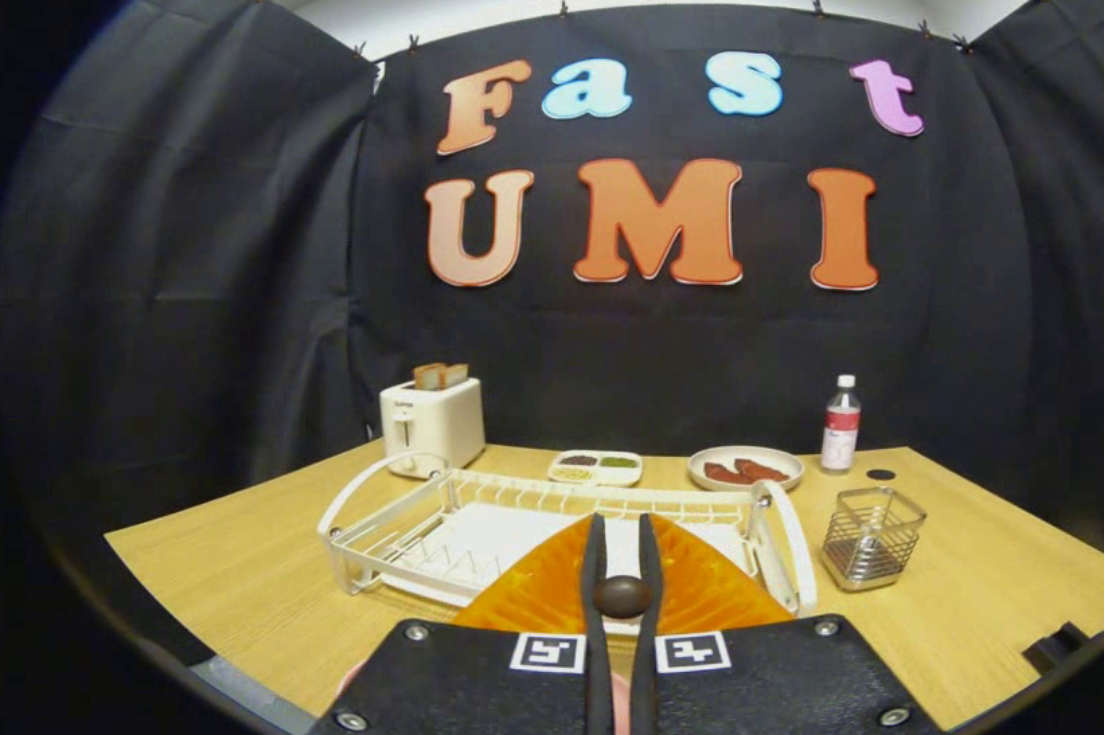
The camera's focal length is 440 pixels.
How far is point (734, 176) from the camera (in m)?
0.864
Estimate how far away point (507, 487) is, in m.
0.505
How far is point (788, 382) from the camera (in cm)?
84.1
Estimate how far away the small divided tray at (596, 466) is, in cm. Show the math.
True size ~ 15.7 cm
Opposite edges: (549, 466), (643, 470)
Apparent size = sqrt((643 - 549)**2 + (470 - 466)**2) = 94 px
Distance from the camera = focal length * true size / apparent size = 440 * 15.7 / 94 = 73.5 cm
